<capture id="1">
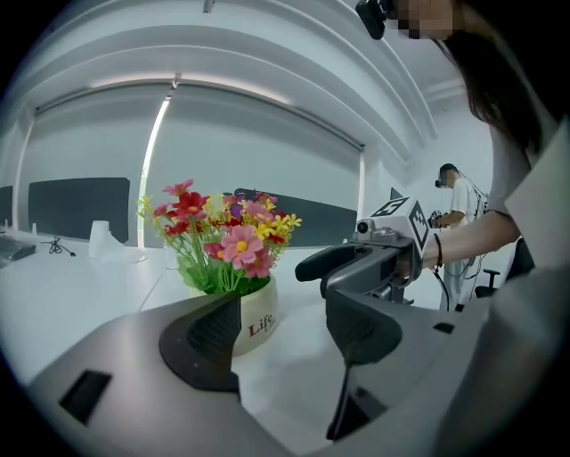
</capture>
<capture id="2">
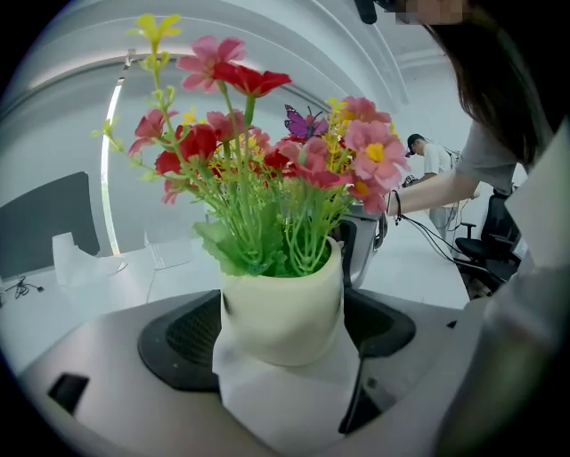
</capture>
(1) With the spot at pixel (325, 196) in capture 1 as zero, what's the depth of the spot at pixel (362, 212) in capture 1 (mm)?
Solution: ~179 mm
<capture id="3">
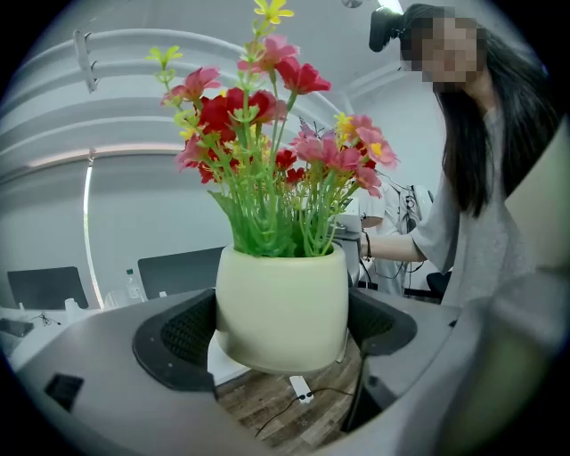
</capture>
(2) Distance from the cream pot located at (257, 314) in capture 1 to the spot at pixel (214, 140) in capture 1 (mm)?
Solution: ~866 mm
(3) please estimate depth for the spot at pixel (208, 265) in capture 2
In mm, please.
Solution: ~240 mm
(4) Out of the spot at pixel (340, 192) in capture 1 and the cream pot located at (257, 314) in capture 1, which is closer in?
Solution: the cream pot located at (257, 314) in capture 1
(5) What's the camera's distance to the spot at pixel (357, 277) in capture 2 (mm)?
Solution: ~112 mm
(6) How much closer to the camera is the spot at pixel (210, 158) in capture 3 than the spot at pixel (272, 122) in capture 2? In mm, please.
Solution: 655 mm
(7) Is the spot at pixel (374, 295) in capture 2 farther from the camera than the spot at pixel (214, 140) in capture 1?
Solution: no
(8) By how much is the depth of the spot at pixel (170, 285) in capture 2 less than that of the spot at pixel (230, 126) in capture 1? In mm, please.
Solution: 493 mm
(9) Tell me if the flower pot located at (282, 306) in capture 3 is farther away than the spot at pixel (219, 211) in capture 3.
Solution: no
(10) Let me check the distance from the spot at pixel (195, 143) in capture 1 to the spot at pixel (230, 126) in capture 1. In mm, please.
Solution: ~228 mm
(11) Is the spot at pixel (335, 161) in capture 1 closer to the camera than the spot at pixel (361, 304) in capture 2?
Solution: no
